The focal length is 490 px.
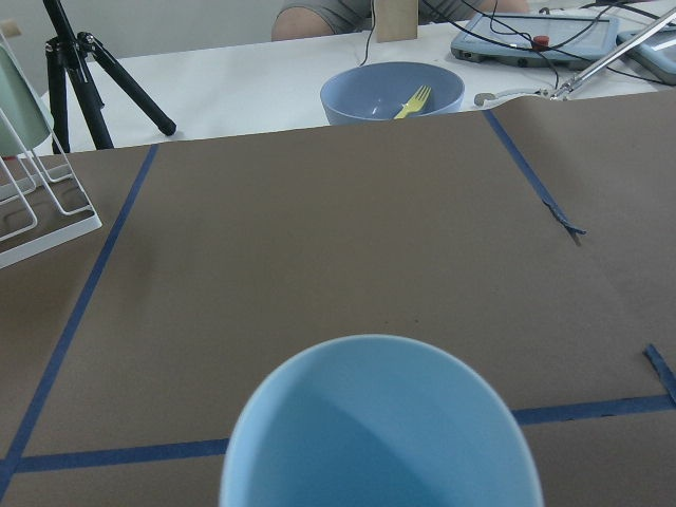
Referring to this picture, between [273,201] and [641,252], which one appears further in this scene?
[273,201]

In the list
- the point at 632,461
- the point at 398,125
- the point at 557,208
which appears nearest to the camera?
the point at 632,461

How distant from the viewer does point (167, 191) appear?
0.51 meters

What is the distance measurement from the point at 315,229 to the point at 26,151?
10.39 inches

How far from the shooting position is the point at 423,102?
72.5cm

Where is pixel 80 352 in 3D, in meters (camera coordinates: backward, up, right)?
(-0.355, -0.069, -0.186)

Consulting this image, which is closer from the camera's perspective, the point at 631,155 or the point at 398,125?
the point at 631,155

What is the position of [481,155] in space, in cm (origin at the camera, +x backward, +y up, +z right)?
(-51.0, 10.4, 14.8)

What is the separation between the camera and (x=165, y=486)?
276 mm

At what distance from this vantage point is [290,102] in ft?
2.90

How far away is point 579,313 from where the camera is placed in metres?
0.34

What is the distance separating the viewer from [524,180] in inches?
18.55

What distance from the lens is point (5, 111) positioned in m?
0.42

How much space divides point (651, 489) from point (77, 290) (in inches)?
16.42

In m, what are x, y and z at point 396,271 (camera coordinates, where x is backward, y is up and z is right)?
(-0.392, -0.013, 0.046)

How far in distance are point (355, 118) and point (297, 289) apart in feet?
0.99

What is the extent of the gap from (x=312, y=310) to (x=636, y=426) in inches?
8.55

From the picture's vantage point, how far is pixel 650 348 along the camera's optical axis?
31.8 centimetres

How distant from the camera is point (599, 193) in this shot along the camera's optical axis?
446mm

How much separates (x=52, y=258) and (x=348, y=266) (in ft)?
0.88

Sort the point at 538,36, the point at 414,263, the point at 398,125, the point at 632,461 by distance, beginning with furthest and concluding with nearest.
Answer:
the point at 538,36, the point at 398,125, the point at 414,263, the point at 632,461

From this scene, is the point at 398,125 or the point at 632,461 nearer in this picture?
the point at 632,461

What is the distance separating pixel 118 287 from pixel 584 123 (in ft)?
1.66
